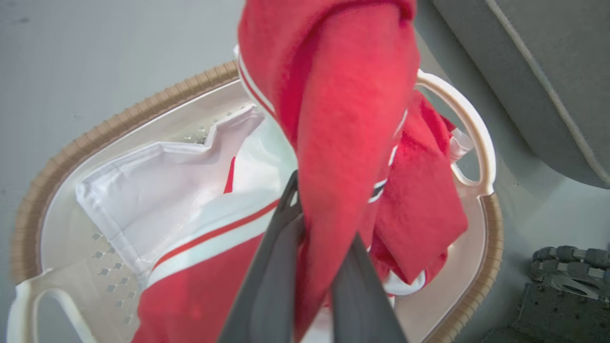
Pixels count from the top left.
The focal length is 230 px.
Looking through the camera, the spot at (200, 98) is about 16.1 cm away.
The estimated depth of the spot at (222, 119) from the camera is 19.1 cm.
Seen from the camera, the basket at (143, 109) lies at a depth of 14.0 cm.
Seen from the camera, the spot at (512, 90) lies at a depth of 32.7 cm.
